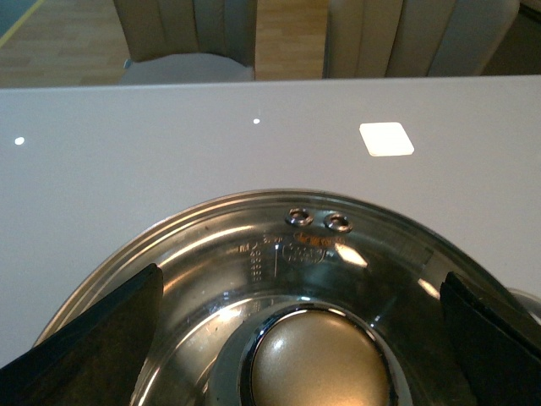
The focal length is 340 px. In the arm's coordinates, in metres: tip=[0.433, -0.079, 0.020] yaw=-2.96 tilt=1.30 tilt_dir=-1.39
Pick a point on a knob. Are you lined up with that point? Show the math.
Knob: pixel (317, 363)
Where the gripper would land if lowered straight down: (297, 290)
Error right in the image ≈ 0.005 m
Error up in the image ≈ -0.023 m
Image right, in the arm's axes = (cos(yaw), sin(yaw)) = (cos(-2.96), sin(-2.96)) = (-0.984, -0.181)
Image up, in the arm's axes = (-sin(yaw), cos(yaw)) = (0.181, -0.984)
Move = error right × image right + error up × image up = 0.005 × (-0.984, -0.181) + (-0.023) × (0.181, -0.984) = (-0.009, 0.022) m
Target = tip + move = (0.433, -0.079) + (-0.009, 0.022) = (0.424, -0.057) m
Distance to move = √((-0.009)² + 0.022²) = 0.024 m
Lined up (within 0.02 m)? 0.024 ≥ 0.02, so no
